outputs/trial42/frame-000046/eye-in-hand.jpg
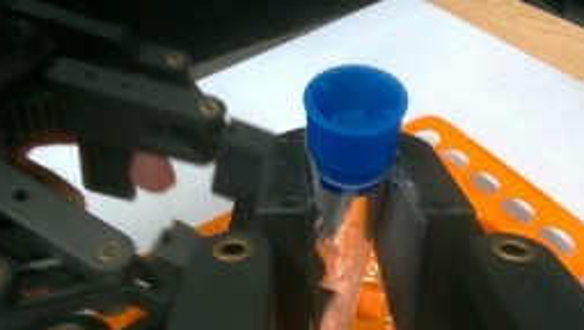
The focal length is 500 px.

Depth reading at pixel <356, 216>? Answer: Approx. 0.08 m.
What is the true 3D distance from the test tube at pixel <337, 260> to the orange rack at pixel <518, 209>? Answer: Approx. 0.20 m.
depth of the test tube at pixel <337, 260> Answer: Approx. 0.09 m.
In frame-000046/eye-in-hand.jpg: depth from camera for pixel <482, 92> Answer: Approx. 0.39 m.
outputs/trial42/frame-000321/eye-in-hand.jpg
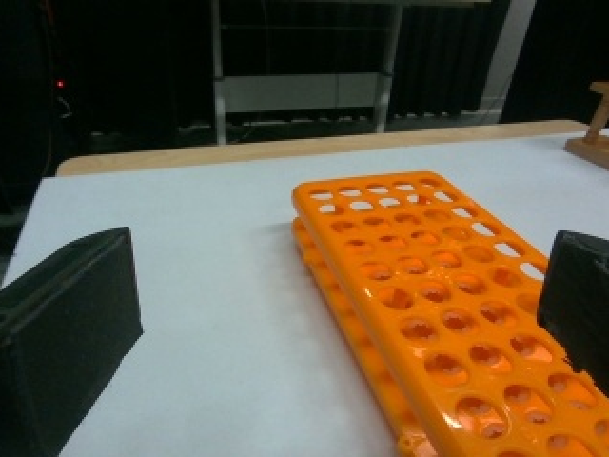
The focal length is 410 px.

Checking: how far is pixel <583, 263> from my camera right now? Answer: Approx. 0.08 m.
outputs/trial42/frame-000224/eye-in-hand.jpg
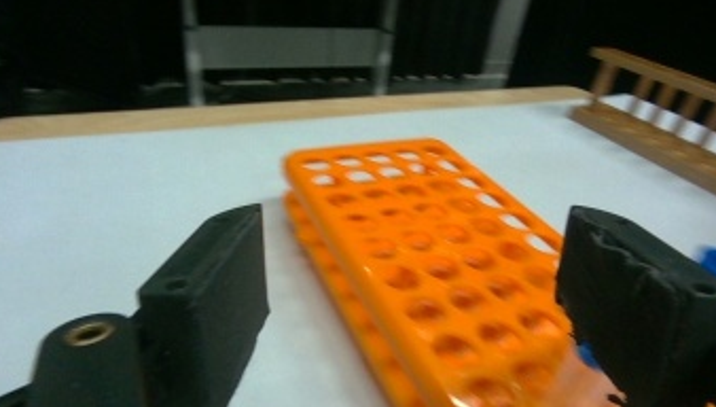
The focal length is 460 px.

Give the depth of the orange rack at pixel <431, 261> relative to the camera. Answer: Approx. 0.22 m.
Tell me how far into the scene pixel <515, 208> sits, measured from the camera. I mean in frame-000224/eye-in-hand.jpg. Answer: Approx. 0.27 m.
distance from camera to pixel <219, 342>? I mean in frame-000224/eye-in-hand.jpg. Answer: Approx. 0.07 m.
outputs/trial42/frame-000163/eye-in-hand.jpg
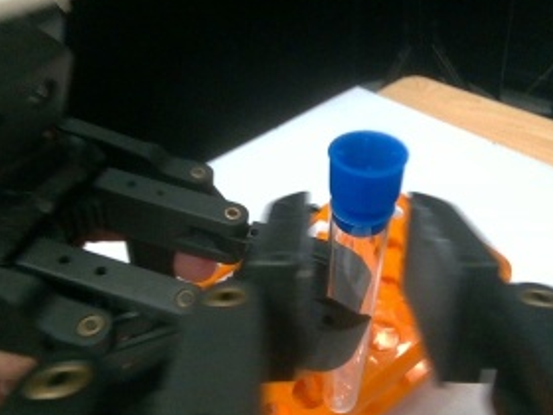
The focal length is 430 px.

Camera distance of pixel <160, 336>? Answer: Approx. 0.10 m.
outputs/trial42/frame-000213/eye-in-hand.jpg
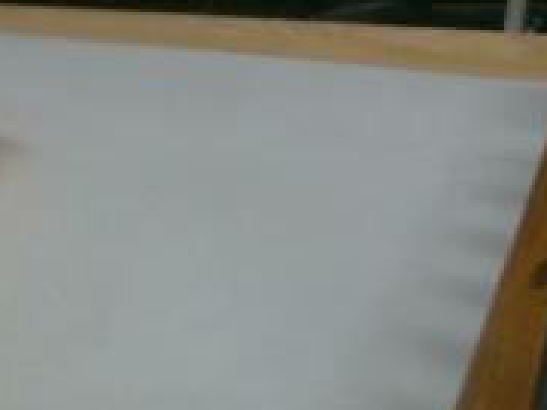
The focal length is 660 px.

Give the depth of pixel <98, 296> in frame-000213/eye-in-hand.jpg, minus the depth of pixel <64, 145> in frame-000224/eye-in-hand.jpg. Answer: -0.10 m.
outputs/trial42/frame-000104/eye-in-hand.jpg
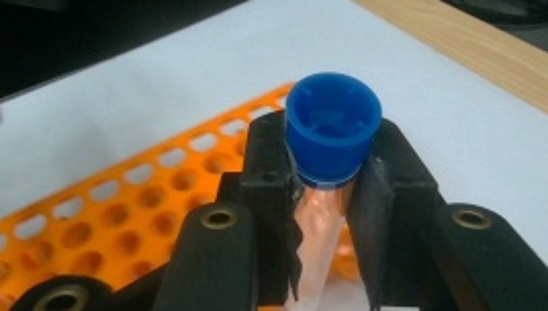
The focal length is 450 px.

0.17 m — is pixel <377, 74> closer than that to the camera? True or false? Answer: False.
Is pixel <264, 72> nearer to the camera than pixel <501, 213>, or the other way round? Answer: Pixel <501, 213>.
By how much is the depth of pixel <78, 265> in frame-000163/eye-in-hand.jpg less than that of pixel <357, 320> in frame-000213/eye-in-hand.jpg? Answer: 0.14 m.
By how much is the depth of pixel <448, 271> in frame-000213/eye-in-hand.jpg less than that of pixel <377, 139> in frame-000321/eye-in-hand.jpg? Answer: 0.31 m.
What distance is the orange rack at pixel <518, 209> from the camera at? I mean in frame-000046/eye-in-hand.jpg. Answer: Approx. 0.26 m.
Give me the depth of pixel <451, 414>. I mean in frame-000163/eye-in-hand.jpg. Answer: Approx. 0.22 m.
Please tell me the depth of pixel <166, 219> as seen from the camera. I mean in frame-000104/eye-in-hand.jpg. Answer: Approx. 0.26 m.
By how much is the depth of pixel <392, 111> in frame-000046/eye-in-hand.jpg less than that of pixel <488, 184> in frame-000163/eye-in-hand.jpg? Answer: 0.28 m.
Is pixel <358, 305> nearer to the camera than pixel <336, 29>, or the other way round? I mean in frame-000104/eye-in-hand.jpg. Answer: Pixel <358, 305>.
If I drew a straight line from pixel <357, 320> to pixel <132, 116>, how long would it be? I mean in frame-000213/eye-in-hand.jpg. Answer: Approx. 0.21 m.
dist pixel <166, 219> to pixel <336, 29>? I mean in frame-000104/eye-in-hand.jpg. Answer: Approx. 0.28 m.
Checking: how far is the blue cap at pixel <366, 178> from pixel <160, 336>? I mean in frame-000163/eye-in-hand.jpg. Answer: Approx. 0.06 m.
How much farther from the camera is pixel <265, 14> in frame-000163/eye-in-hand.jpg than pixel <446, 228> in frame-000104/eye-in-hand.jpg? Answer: 1.05 m.
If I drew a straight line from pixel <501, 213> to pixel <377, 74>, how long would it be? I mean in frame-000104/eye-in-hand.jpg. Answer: Approx. 0.16 m.
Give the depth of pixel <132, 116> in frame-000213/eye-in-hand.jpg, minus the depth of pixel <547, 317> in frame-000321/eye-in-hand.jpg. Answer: 0.31 m.
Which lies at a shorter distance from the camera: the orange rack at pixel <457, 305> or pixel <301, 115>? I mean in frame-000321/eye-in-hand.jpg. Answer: The orange rack at pixel <457, 305>.
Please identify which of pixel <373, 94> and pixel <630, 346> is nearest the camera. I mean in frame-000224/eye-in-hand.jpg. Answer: Pixel <630, 346>.
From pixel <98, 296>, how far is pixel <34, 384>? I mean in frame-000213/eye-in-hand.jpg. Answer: Approx. 0.05 m.
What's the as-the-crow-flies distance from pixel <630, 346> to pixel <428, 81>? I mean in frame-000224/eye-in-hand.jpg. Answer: Approx. 2.69 m.
